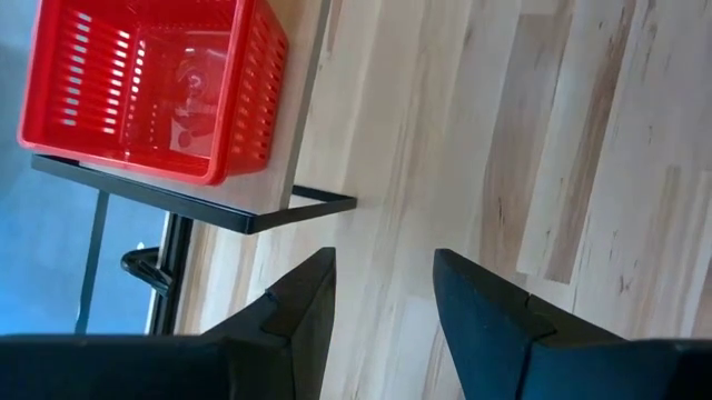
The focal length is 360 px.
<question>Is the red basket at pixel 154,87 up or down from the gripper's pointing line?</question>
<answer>Up.</answer>
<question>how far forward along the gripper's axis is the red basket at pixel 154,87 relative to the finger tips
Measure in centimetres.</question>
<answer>18.3 centimetres.</answer>
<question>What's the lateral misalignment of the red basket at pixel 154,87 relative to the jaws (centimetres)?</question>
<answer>16.3 centimetres to the left.</answer>
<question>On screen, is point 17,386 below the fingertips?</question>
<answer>Yes.</answer>
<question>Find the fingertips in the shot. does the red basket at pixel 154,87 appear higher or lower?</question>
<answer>Higher.</answer>
